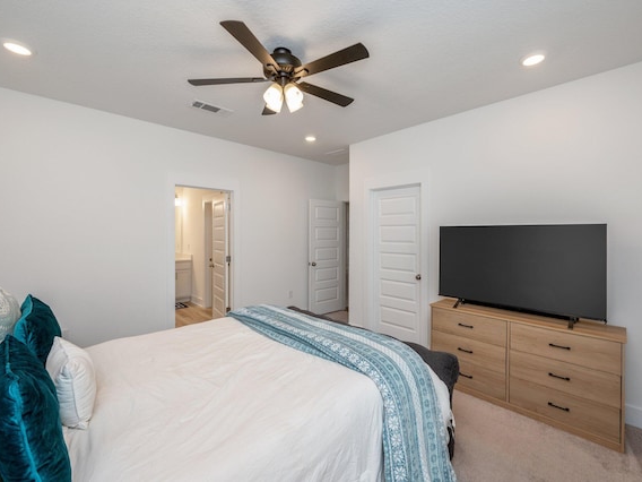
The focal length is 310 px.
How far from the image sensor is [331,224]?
539cm

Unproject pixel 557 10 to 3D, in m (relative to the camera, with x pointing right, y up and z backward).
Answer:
(1.35, 1.31, -1.71)

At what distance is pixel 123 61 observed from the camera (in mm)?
2301

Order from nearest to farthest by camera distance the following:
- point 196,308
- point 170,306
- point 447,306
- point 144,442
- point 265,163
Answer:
point 144,442
point 447,306
point 170,306
point 265,163
point 196,308

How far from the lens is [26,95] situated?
2883mm

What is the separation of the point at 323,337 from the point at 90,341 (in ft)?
9.02

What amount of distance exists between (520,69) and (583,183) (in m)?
1.07

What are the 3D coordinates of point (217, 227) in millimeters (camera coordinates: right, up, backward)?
(-1605, 202, -4816)

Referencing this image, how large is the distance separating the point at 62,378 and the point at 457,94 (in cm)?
330

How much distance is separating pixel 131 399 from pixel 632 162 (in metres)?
3.59

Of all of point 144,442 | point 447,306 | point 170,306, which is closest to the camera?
point 144,442

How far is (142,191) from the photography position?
352cm

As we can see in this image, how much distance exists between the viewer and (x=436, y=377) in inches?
71.2

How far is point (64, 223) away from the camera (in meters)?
3.07

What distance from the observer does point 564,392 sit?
223cm

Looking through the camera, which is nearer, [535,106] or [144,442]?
[144,442]

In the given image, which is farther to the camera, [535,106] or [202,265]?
[202,265]

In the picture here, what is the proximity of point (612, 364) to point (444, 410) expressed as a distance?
135 cm

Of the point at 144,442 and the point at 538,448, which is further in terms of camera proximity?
the point at 538,448

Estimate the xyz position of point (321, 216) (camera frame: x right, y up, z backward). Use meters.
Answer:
(0.02, 0.42, -5.24)

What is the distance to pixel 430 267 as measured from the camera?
345 centimetres

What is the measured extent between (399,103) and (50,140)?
3377 mm

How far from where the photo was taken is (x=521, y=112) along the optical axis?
279 cm
